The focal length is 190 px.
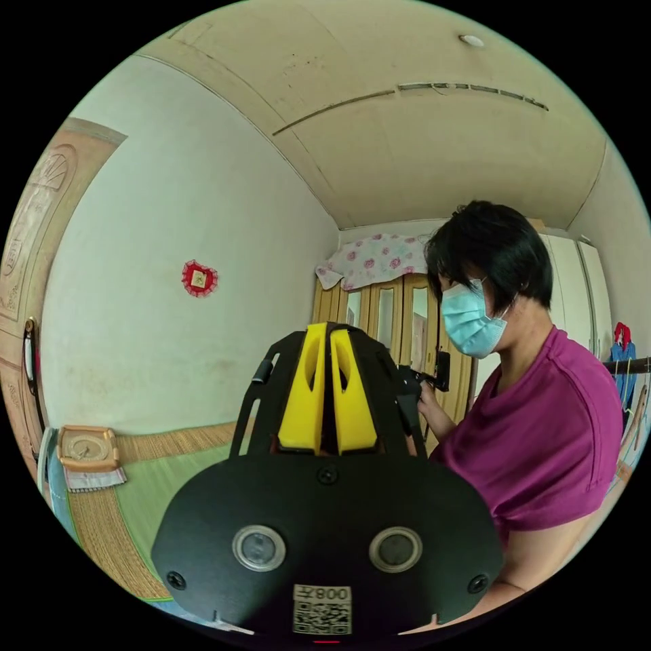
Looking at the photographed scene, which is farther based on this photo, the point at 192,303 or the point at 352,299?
the point at 352,299

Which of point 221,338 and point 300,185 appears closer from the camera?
point 221,338

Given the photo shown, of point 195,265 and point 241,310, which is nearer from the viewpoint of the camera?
point 195,265

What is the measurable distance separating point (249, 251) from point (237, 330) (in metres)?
0.965

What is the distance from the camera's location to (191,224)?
138.4 centimetres

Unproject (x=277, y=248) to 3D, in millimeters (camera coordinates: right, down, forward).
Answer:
(-704, -1169, 2502)

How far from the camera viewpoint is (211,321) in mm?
1743

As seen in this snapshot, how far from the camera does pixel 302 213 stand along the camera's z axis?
2910mm

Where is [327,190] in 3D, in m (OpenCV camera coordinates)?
(0.007, -2.661, 3.035)

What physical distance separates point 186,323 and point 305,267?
2168 millimetres

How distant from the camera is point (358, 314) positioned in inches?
124.17

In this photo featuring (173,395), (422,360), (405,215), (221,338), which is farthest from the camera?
(405,215)

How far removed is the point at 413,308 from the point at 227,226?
2773 millimetres

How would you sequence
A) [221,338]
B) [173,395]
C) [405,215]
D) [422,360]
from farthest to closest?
[405,215]
[422,360]
[221,338]
[173,395]

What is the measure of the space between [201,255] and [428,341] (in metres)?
3.028

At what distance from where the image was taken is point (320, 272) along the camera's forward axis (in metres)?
3.401

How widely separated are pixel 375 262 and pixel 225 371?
8.787ft

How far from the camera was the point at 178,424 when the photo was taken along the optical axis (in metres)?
1.388

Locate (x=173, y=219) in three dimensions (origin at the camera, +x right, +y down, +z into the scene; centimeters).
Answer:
(-139.3, -101.3, 120.7)

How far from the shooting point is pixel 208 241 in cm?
159.4

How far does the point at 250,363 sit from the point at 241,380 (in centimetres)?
24.3

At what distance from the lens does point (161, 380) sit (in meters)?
1.270

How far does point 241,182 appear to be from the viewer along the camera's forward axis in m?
1.763
